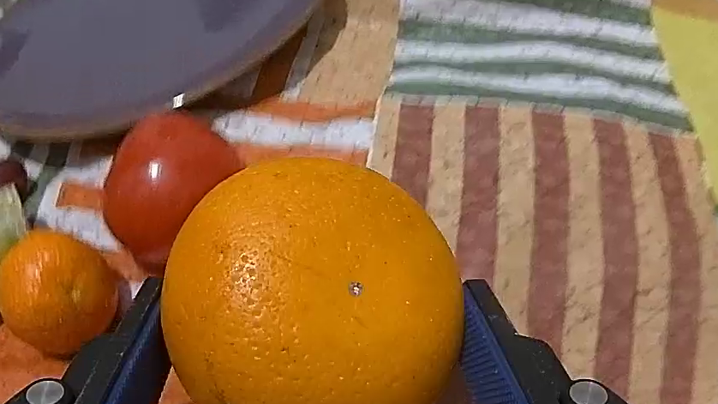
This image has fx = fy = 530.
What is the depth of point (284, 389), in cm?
8.3
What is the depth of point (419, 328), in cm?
9.0
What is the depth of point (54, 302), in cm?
13.0
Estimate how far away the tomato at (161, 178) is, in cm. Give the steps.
Actual size ≈ 4.2 cm
Edges: (116, 237), (204, 124)
Size in pixels = √((204 − 116)² + (237 − 124)²) = 143 px
Depth = focal length × actual size / size in pixels = 530 × 4.2 / 143 = 15.6 cm
